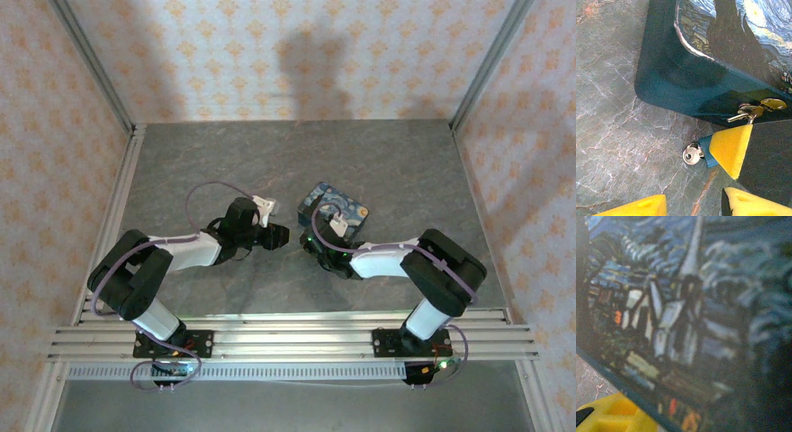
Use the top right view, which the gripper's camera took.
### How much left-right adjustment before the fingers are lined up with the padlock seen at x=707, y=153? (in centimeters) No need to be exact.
Right: 1 centimeter.

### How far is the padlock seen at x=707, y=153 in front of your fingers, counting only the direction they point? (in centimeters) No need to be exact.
7 centimeters.

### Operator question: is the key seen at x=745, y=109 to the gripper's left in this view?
No.

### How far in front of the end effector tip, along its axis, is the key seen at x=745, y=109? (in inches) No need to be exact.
3 inches.

